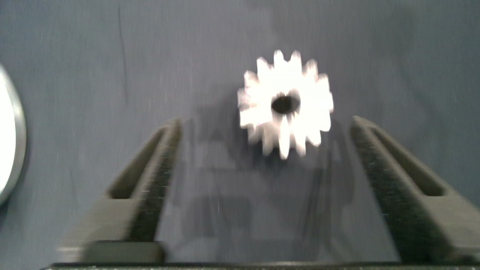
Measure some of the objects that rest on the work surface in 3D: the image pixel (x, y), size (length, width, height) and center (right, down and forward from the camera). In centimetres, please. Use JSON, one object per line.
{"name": "white plastic gear", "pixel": [308, 67], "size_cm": [5.8, 5.2, 2.6], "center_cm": [2.6, -1.8, 14.2]}

